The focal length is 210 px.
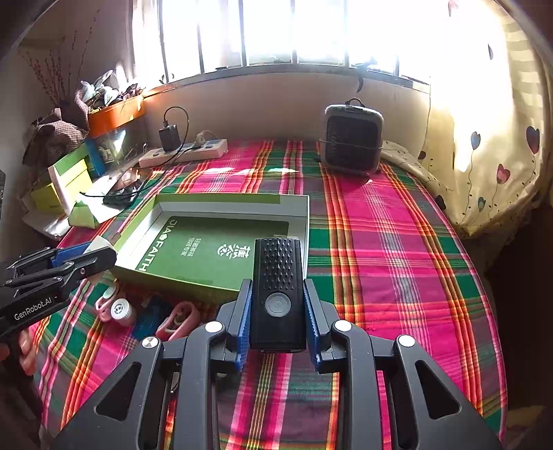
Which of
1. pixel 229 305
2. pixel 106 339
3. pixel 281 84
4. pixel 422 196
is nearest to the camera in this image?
pixel 229 305

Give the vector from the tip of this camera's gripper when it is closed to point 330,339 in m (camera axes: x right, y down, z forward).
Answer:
(0.019, 0.004, -0.059)

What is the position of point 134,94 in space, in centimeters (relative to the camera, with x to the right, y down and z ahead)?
(-45.6, -44.5, 46.7)

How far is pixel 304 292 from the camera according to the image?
0.347 ft

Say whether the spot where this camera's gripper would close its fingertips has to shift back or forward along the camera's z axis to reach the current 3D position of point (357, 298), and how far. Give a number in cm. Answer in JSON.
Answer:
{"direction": "forward", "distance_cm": 6.8}

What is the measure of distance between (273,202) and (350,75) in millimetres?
434

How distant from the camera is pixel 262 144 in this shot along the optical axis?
537 millimetres

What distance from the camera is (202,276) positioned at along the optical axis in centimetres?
22.5

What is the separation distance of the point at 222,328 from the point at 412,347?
0.238 feet

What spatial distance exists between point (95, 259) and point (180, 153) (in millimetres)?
419

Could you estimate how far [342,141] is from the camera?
1.145ft

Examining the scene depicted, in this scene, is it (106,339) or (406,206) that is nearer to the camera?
(106,339)

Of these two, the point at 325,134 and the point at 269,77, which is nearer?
the point at 325,134

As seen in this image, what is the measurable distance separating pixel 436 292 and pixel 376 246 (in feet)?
0.33

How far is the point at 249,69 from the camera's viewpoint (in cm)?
45.8

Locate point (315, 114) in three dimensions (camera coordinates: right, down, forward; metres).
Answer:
(0.108, -0.316, 0.505)

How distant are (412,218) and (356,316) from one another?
20.0 centimetres

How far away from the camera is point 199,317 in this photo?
0.18 m

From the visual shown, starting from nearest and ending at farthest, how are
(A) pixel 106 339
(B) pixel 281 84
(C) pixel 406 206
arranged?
(A) pixel 106 339, (C) pixel 406 206, (B) pixel 281 84

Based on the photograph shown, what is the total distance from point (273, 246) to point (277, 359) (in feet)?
0.35

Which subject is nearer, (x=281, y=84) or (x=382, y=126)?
(x=382, y=126)

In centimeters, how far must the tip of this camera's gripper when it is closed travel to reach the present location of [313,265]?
11.2

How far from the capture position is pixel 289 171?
398 millimetres

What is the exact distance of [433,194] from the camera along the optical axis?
14.82 inches

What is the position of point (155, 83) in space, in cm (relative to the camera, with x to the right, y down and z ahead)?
(-41.6, -51.3, 51.2)

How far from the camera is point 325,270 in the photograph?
227 millimetres

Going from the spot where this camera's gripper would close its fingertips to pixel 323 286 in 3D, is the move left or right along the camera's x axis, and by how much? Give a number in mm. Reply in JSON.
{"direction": "right", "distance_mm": 48}
